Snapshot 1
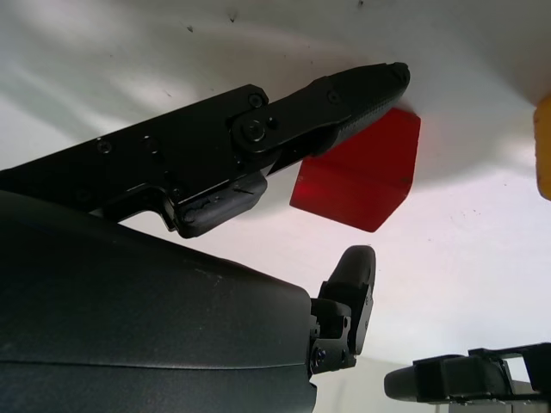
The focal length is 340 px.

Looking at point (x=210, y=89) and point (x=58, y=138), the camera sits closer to point (x=210, y=89).
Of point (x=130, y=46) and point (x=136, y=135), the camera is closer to point (x=136, y=135).
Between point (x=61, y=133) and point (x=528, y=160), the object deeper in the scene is point (x=61, y=133).
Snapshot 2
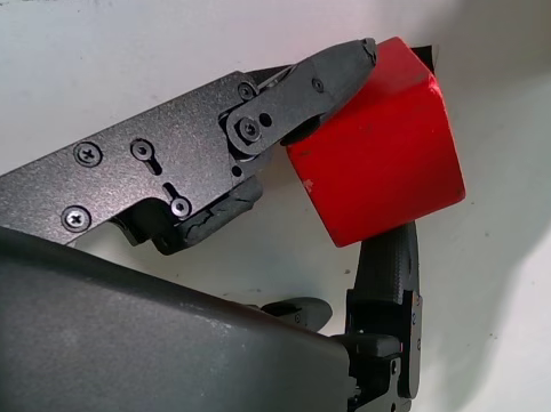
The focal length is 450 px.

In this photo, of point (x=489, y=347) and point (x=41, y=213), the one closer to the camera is point (x=41, y=213).
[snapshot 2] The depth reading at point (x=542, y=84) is 8.0 in.
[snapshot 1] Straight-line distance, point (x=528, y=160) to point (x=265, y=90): 5.4 in.
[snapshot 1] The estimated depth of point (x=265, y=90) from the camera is 7.1 in.
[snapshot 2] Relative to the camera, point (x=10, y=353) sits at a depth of 2.0 in.
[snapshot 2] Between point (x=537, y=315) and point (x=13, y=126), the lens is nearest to point (x=13, y=126).
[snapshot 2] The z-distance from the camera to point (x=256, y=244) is 8.7 in.
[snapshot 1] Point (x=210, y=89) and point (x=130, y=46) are 1.9 in apart.
